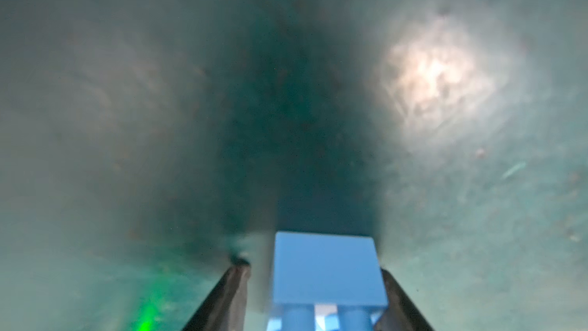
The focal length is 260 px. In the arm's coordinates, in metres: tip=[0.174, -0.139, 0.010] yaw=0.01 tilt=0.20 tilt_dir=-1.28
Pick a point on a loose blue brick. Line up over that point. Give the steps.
Loose blue brick: pixel (326, 269)
Where the gripper would land: (309, 273)
Error right in the picture ≈ 0.004 m
Error up in the picture ≈ 0.024 m
Picture right, in the arm's axes = (cos(yaw), sin(yaw)) = (cos(0.01), sin(0.01)) = (1.000, 0.010)
Picture up, in the arm's axes = (-sin(yaw), cos(yaw)) = (-0.010, 1.000)
Move = error right · picture right + error up · picture up = 0.004 · (1.000, 0.010) + 0.024 · (-0.010, 1.000) = (0.004, 0.024) m
Target = tip + move = (0.174, -0.139) + (0.004, 0.024) = (0.178, -0.115) m
Length of the move = √(0.004² + 0.024²) = 0.024 m
Already lined up (within 0.02 m)? 0.024 ≥ 0.02, so no
